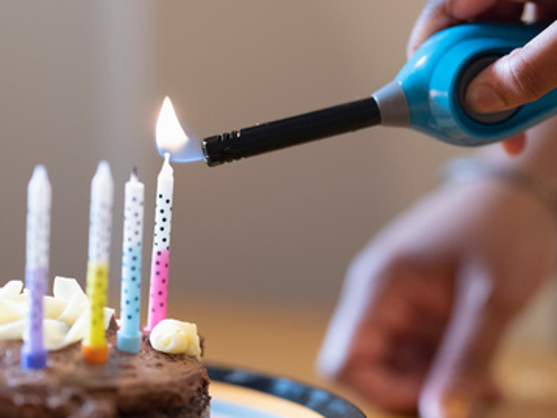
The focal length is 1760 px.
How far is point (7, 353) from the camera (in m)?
0.529
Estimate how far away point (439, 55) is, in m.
0.565
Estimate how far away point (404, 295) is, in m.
0.804
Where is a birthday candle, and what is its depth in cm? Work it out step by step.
Position in the image: (36, 267)
Endpoints: (31, 368), (41, 166)
Size in the image = √((41 - 31)² + (368 - 166)²) = 202 px
Real size ≈ 6.0 cm
Distance from the camera = focal length × real size / size in the image = 1760 × 6.0 / 202 = 52.3 cm
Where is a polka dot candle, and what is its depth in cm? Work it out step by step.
Position in the image: (99, 262)
Endpoints: (95, 362), (103, 162)
Size in the image = √((103 - 95)² + (362 - 162)²) = 200 px
Real size ≈ 6.0 cm
Distance from the camera = focal length × real size / size in the image = 1760 × 6.0 / 200 = 52.8 cm
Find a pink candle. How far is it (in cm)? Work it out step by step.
Position in the image: (161, 247)
Endpoints: (149, 331), (167, 155)
Size in the image = √((167 - 149)² + (331 - 155)²) = 177 px
Real size ≈ 5.8 cm
Distance from the camera = focal length × real size / size in the image = 1760 × 5.8 / 177 = 57.7 cm
